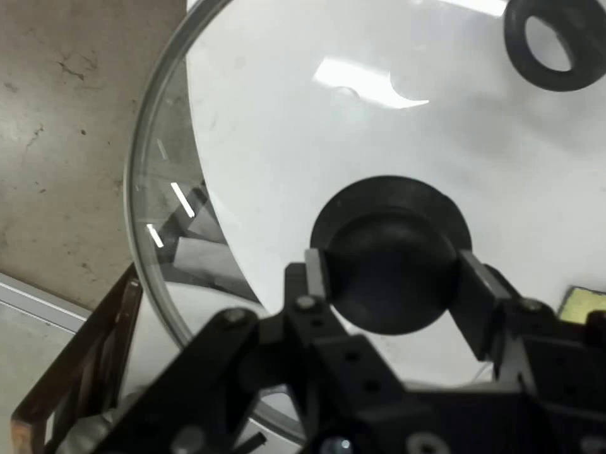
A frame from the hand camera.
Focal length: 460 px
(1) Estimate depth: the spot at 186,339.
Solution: 24.5 centimetres
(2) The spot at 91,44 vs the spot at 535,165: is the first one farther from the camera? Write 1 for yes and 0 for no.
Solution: 1
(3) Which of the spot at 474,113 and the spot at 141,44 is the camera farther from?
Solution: the spot at 141,44
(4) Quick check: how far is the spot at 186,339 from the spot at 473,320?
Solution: 15.5 centimetres
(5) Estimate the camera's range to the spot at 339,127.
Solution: 43.4 centimetres
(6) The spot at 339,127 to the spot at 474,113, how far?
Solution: 12.1 centimetres
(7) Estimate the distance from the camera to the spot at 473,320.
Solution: 14.6 centimetres
